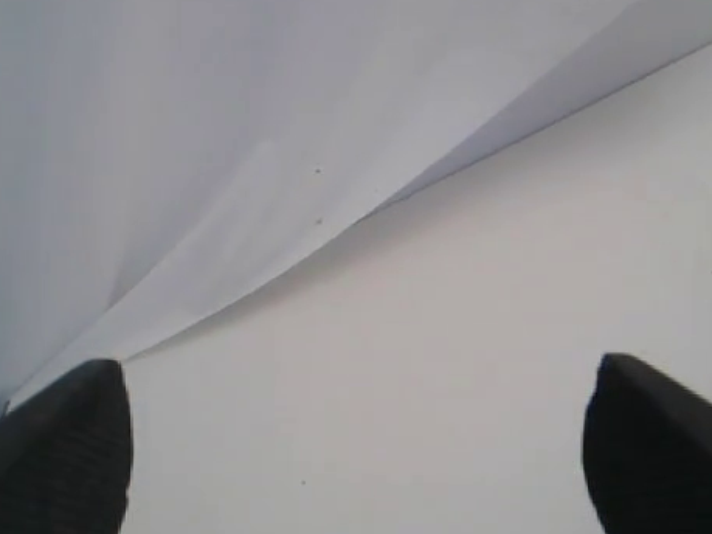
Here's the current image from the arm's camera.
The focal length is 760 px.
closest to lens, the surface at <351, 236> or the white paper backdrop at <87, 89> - the white paper backdrop at <87, 89>
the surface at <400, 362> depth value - 59 cm
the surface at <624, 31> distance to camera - 60 cm
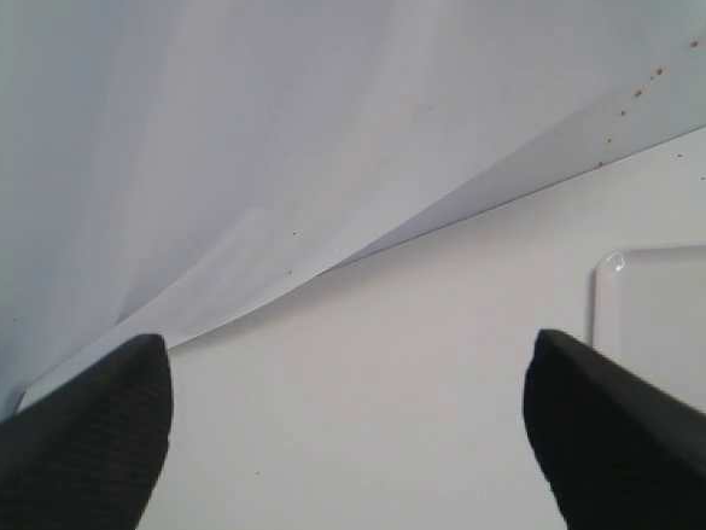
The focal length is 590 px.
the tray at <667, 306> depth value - 52 cm
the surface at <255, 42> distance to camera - 53 cm
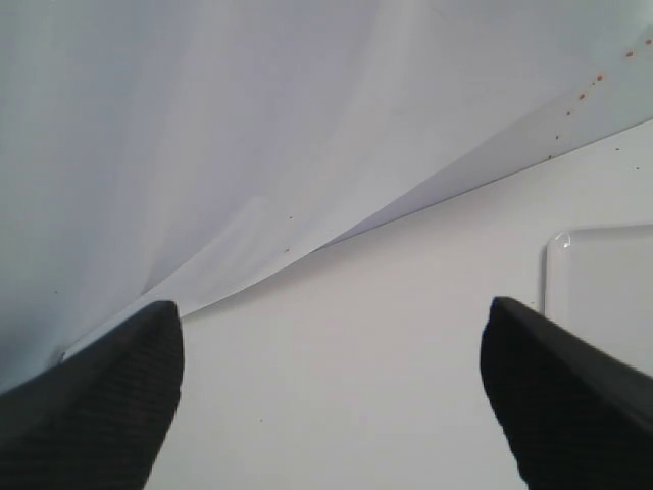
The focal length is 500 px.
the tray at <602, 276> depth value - 51 cm
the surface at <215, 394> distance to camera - 62 cm
